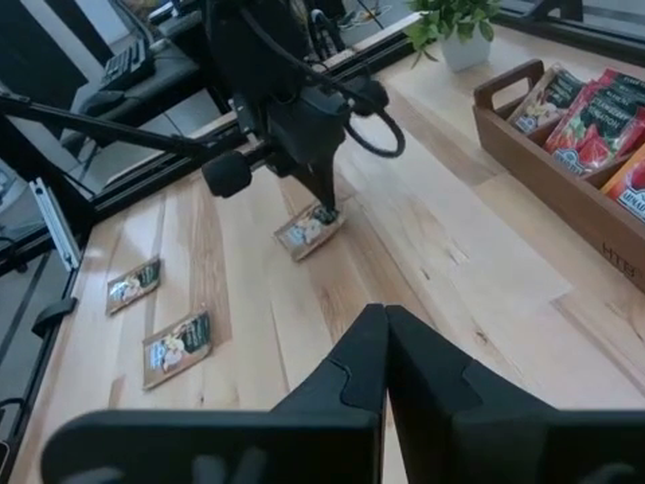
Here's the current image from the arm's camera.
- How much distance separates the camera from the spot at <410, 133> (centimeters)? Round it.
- Approx. 53 cm.
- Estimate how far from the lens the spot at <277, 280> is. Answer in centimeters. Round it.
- Approx. 44 cm.
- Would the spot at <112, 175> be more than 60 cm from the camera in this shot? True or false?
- True.
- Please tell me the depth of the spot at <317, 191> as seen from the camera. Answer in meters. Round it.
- Approx. 0.44 m.
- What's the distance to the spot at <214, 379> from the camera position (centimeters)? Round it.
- Approx. 38 cm.
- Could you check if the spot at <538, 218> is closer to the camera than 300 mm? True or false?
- False.
